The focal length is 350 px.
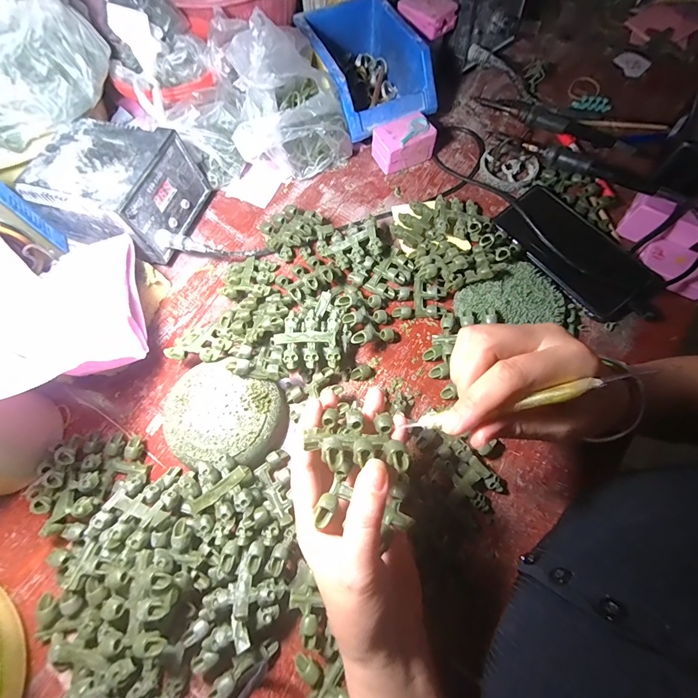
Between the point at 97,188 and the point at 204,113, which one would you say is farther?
the point at 204,113

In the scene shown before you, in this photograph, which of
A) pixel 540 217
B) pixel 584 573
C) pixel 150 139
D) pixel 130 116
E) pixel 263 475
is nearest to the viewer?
pixel 584 573

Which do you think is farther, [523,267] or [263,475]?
[523,267]

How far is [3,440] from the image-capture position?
0.277m

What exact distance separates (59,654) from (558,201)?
62.9 cm

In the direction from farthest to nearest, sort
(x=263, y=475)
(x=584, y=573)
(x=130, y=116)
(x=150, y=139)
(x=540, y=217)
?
(x=130, y=116)
(x=540, y=217)
(x=150, y=139)
(x=263, y=475)
(x=584, y=573)

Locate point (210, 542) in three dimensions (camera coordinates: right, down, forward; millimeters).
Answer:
(-113, 158, 282)

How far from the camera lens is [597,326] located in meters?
0.362

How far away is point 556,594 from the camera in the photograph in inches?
8.34

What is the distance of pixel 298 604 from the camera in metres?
0.261

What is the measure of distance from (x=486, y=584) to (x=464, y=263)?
0.950ft

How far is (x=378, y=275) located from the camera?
0.375 meters

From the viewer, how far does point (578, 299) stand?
0.368 meters

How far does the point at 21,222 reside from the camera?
357 mm

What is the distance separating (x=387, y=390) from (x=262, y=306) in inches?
6.26

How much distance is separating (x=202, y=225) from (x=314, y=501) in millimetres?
357

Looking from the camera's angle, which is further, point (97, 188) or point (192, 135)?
point (192, 135)

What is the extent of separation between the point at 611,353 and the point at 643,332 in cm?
4.3

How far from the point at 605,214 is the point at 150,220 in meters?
0.511

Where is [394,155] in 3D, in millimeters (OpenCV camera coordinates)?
(55, -234, 419)

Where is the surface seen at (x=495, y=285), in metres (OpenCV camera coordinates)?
(0.151, -0.065, 0.357)

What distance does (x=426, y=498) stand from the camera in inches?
11.65

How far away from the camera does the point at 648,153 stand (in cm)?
44.7
